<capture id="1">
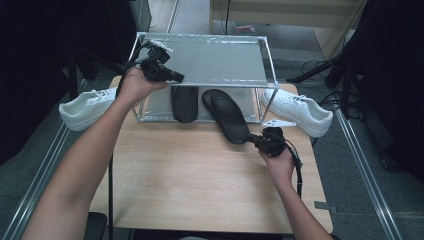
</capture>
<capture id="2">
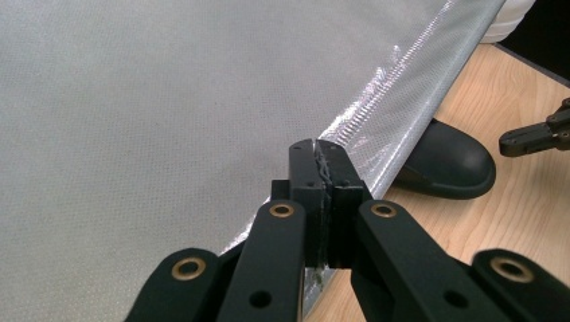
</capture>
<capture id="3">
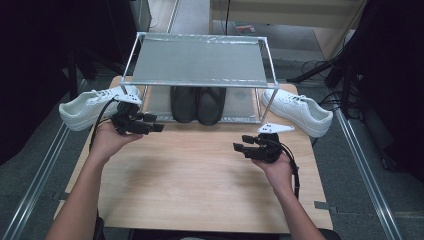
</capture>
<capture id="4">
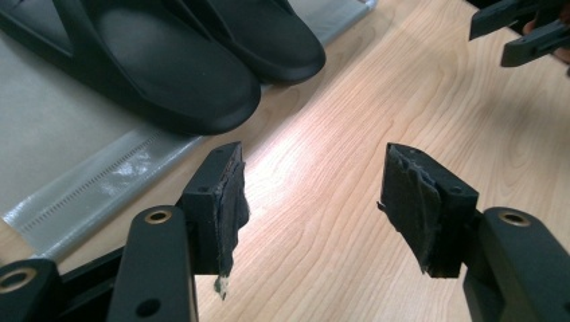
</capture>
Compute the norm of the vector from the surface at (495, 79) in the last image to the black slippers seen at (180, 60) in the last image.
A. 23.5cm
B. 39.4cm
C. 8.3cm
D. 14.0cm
B.
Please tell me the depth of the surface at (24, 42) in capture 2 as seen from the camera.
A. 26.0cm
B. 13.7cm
B.
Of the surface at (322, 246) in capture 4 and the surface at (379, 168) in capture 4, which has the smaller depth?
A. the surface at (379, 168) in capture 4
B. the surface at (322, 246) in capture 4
B.
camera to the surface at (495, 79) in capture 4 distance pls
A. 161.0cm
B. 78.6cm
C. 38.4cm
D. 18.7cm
C.
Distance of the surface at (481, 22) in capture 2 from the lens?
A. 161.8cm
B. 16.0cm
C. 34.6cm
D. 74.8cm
B.
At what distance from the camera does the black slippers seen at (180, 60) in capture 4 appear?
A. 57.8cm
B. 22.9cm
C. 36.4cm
B.
